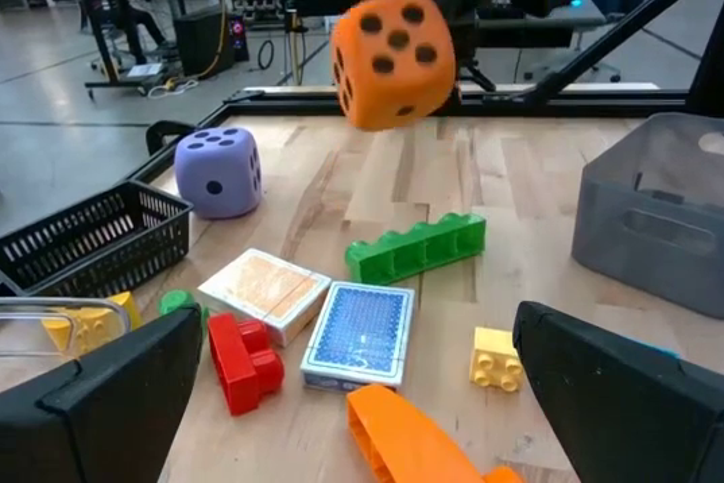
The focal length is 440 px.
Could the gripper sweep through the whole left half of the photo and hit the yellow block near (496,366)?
no
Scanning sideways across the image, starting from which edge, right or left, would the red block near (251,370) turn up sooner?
left
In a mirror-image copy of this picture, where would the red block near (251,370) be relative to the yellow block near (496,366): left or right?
right
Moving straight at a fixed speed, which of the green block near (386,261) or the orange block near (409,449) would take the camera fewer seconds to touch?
the orange block
